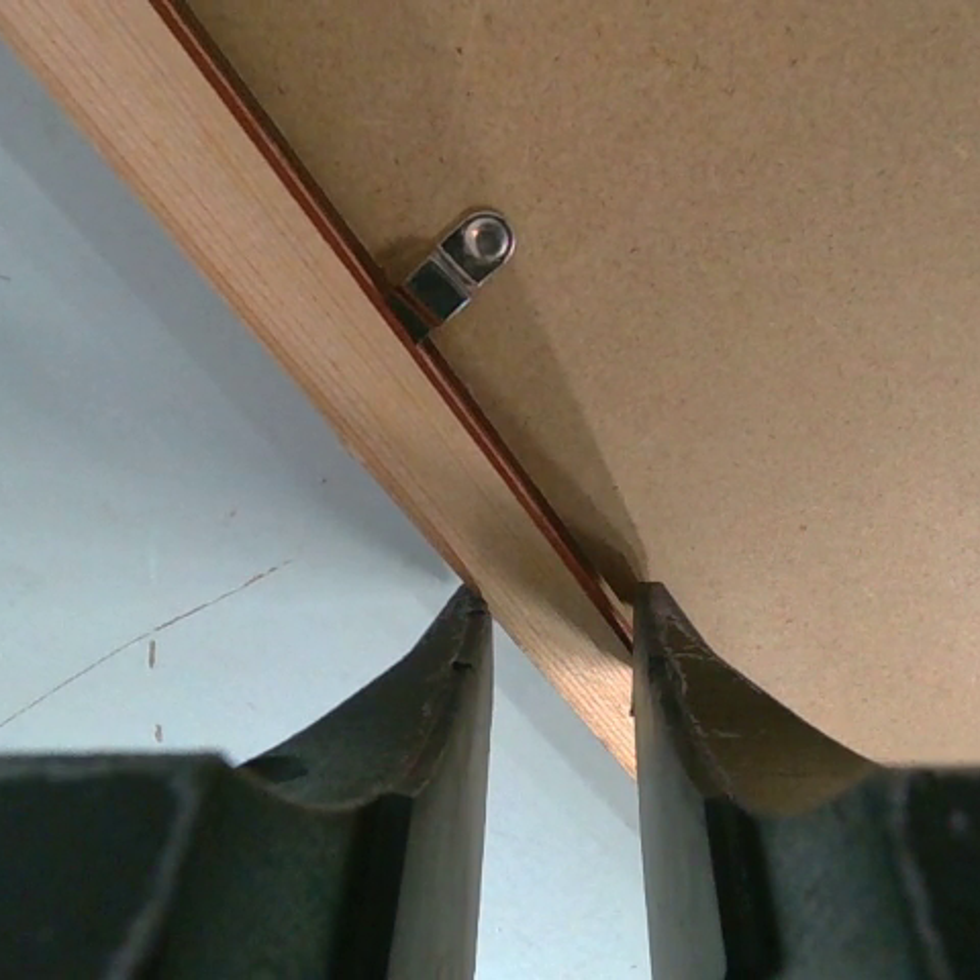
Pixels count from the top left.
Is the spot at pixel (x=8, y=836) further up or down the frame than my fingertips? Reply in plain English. The spot at pixel (x=8, y=836) is further down in the frame.
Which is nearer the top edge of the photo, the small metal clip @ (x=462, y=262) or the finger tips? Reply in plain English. The small metal clip @ (x=462, y=262) is nearer the top of the photo than the finger tips.
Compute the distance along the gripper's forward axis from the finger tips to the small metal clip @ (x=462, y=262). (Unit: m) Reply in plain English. That'd be 0.021 m.
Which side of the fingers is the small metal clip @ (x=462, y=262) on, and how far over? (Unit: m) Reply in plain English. 0.014 m to the left, approximately.
